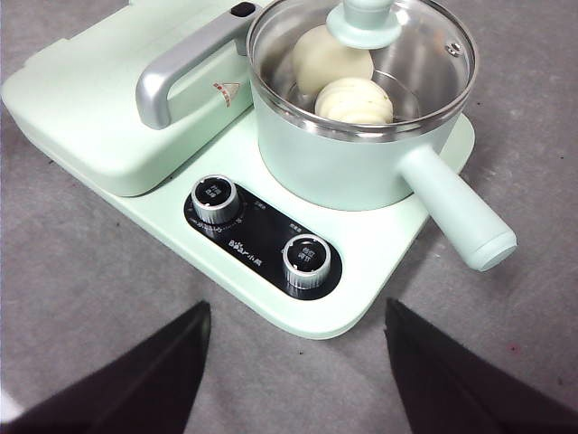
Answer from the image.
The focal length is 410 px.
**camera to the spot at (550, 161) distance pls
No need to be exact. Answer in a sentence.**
The scene depth at the spot at (550, 161) is 415 mm.

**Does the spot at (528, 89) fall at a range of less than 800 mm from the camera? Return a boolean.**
true

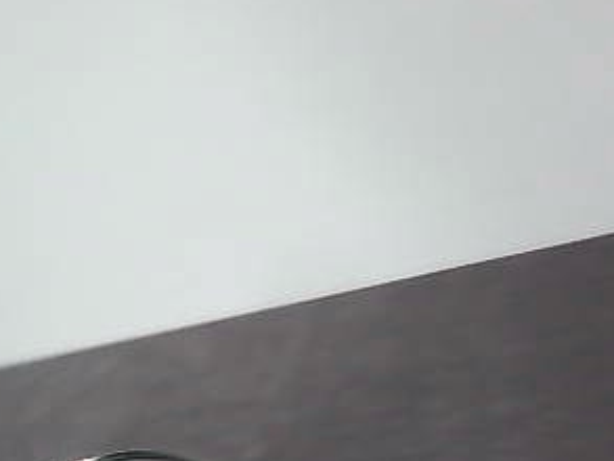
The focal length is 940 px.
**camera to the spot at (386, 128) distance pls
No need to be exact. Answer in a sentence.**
The scene depth at the spot at (386, 128) is 731 mm.

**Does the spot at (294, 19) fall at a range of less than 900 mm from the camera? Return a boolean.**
true

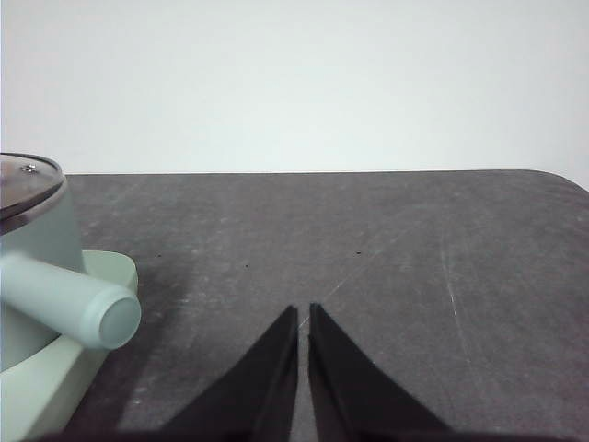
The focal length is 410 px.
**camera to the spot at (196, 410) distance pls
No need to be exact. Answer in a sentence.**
The scene depth at the spot at (196, 410) is 72 mm.

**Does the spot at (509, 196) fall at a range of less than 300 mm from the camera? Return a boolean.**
false

